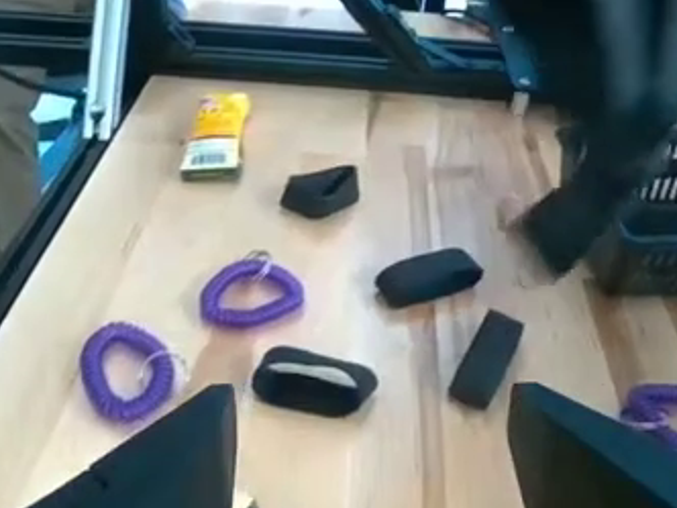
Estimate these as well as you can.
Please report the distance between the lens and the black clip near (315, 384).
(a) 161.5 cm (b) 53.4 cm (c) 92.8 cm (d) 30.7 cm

d

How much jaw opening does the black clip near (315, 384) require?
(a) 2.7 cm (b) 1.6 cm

a

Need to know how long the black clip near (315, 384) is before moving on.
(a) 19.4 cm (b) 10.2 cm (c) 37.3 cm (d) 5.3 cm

d

